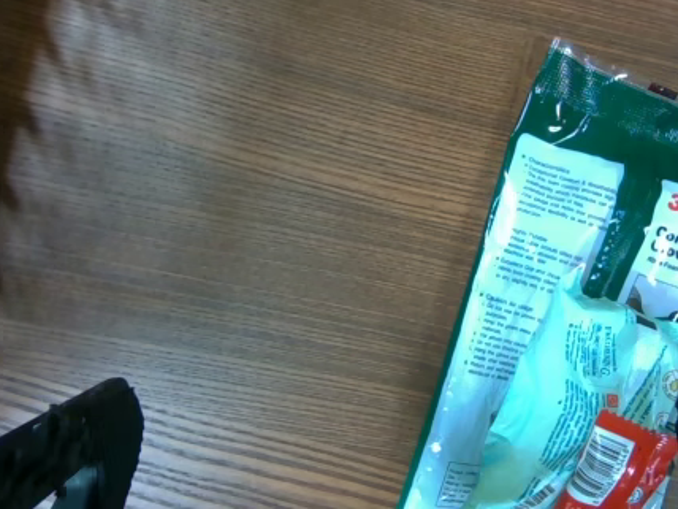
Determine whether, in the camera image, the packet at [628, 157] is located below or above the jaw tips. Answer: Above.
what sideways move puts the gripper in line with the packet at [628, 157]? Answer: 10.4 centimeters to the right.
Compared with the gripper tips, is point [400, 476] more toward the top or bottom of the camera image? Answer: Bottom.
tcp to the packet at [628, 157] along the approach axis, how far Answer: 16.2 centimeters.
